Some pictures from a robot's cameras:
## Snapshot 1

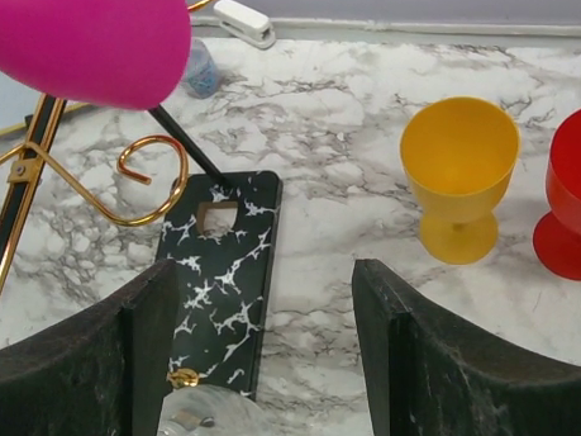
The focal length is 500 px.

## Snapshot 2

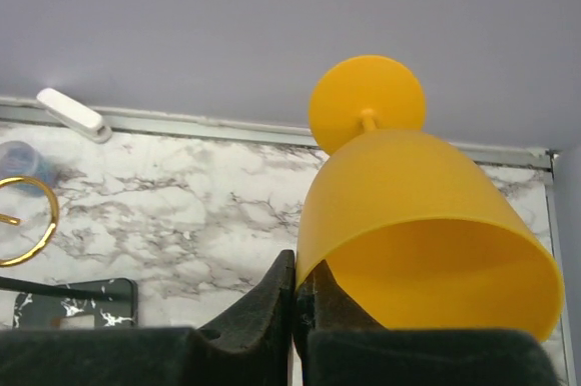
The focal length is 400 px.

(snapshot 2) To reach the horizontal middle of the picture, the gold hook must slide right.
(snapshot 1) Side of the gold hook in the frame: left.
